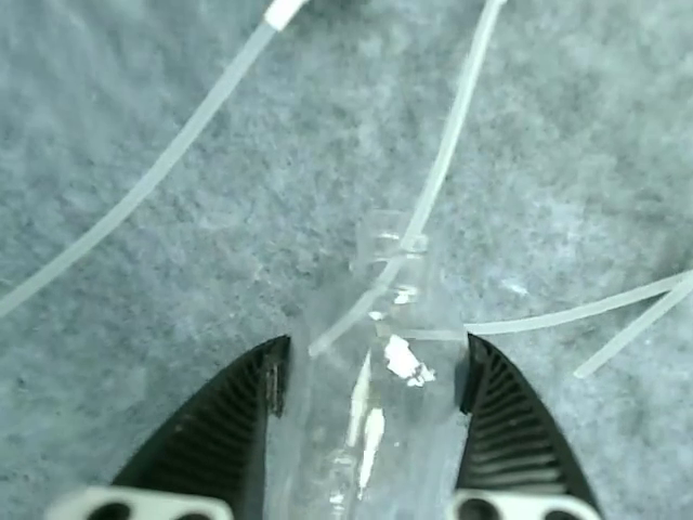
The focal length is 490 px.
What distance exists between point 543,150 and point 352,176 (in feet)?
0.152

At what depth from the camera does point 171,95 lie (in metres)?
0.113

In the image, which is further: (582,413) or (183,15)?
(582,413)

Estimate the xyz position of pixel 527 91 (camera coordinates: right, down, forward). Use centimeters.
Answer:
(3.9, -3.9, 11.3)

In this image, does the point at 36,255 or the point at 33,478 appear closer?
the point at 36,255

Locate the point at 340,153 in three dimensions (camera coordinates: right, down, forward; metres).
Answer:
(-0.005, -0.026, 0.117)

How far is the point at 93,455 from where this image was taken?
14.8cm

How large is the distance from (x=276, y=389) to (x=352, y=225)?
0.143 ft

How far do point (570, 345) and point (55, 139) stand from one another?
0.465ft

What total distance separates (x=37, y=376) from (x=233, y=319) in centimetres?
6.0

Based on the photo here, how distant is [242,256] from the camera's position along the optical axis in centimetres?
12.6

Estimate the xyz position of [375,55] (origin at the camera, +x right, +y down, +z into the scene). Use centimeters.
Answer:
(0.3, -4.6, 11.0)

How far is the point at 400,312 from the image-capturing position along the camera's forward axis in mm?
126

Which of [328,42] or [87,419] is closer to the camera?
[328,42]

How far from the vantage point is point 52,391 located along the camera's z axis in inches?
5.52

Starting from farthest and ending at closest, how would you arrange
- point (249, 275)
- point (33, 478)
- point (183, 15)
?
point (33, 478) > point (249, 275) > point (183, 15)

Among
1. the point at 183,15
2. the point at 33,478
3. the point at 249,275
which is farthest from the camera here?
the point at 33,478

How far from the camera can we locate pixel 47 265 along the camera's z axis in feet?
0.416

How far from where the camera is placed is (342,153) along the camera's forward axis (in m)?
0.117

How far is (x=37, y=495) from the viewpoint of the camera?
0.154 m

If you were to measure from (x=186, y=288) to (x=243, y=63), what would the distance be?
0.059 metres

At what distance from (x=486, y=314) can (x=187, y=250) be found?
0.265 feet

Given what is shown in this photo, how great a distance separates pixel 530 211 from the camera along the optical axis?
0.404 feet
